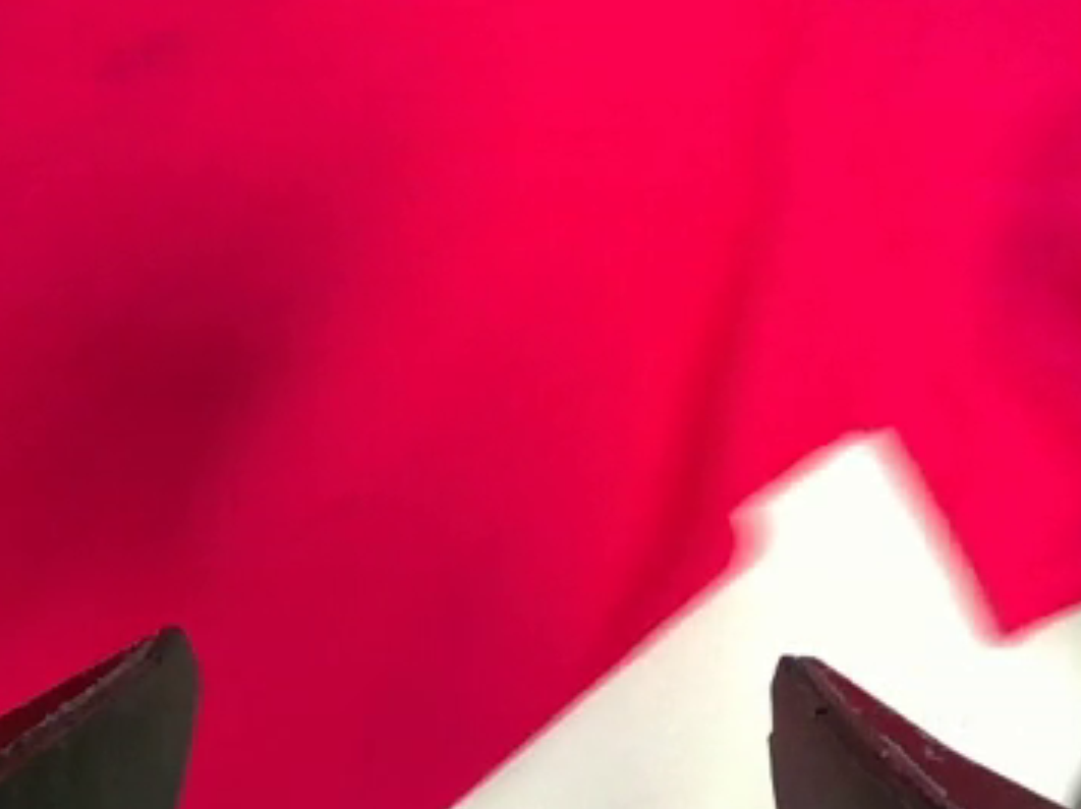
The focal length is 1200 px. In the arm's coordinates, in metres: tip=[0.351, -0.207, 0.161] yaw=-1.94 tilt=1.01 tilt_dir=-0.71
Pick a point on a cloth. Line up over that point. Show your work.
Cloth: pixel (313, 227)
Going straight down, the gripper lands at: (214, 625)
Error right in the picture ≈ 0.021 m
Error up in the picture ≈ 0.097 m
Picture right, in the arm's axes = (cos(yaw), sin(yaw)) = (cos(-1.94), sin(-1.94)) = (-0.361, -0.933)
Picture up, in the arm's axes = (-sin(yaw), cos(yaw)) = (0.933, -0.361)
Move = error right × picture right + error up × picture up = 0.021 × (-0.361, -0.933) + 0.097 × (0.933, -0.361) = (0.083, -0.055) m
Target = tip + move = (0.351, -0.207) + (0.083, -0.055) = (0.434, -0.262) m
Length of the move = √(0.083² + (-0.055)²) = 0.100 m
Already lined up (within 0.02 m)? 0.100 ≥ 0.02, so no
